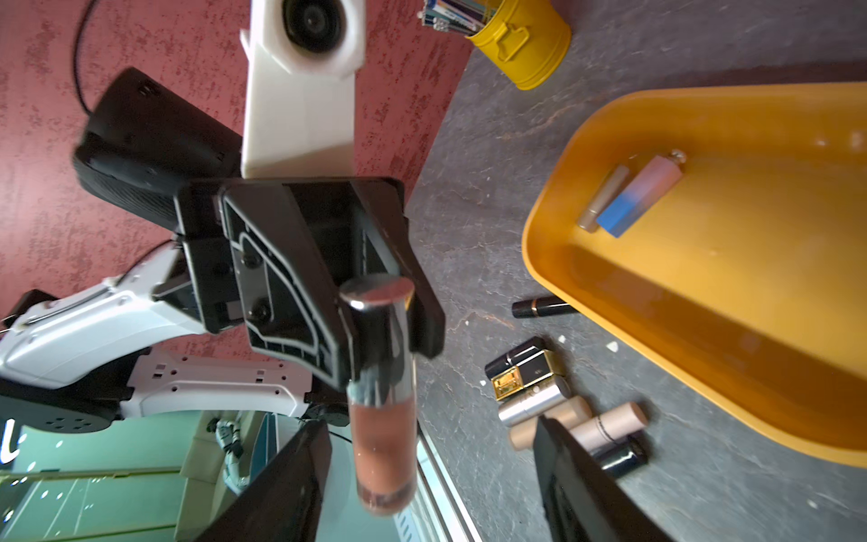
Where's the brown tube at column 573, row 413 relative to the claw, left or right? Right
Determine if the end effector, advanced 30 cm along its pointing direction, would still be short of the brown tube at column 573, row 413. No
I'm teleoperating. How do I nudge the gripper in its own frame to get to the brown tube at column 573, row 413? Right: 12.8 cm; down: 14.2 cm; forward: 12.4 cm
